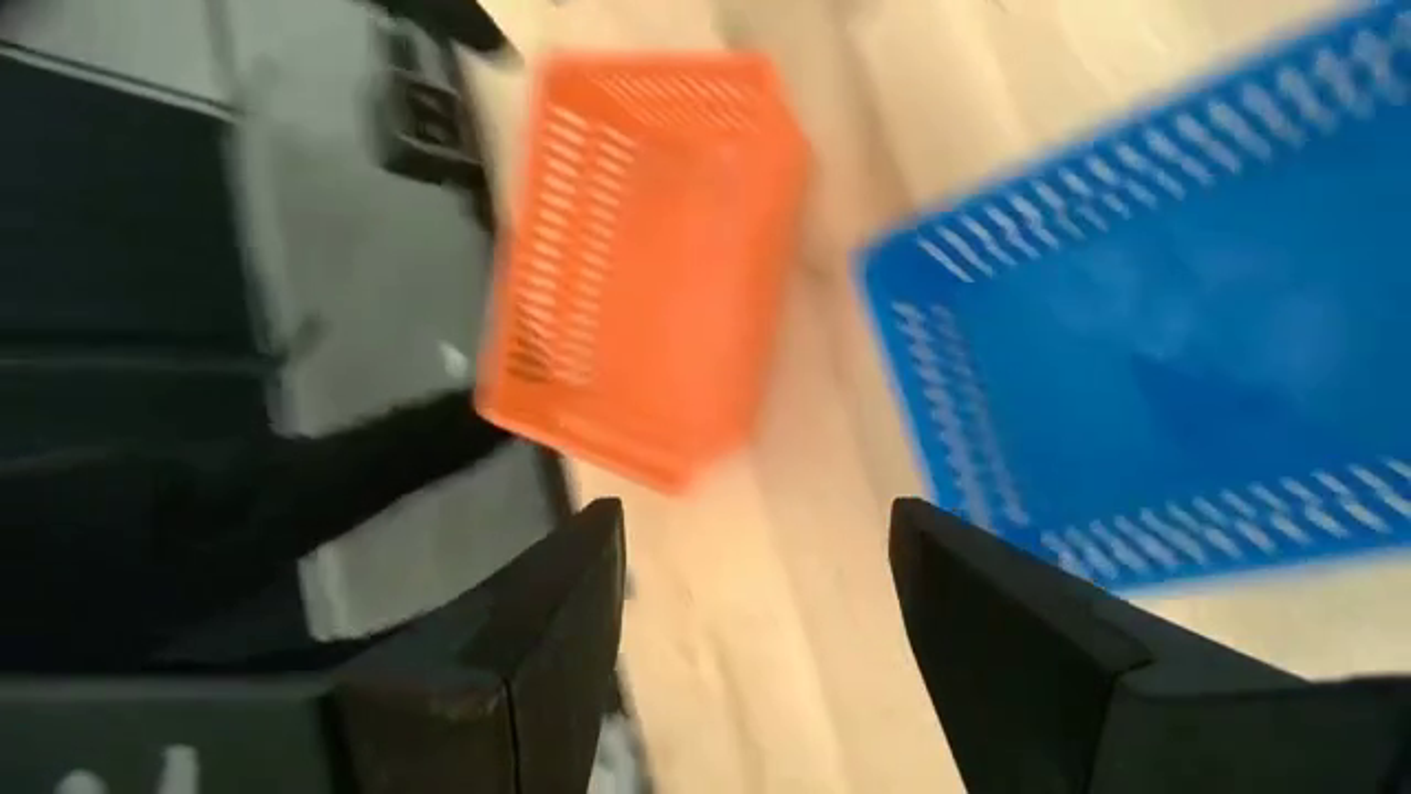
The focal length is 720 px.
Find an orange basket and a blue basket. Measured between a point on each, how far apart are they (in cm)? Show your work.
Orange basket: at (640, 279), depth ≈ 33.4 cm
Blue basket: at (1143, 309), depth ≈ 22.2 cm
Gap across the image ≈ 16.9 cm
Depth gap = 33.4 - 22.2 = 11.2 cm
Total distance = sqrt(gap across the image^2 + depth gap^2) = sqrt(16.9^2 + 11.2^2) = 20.3 cm
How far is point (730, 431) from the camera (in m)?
0.280
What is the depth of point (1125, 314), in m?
0.225
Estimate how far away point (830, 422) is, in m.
0.283
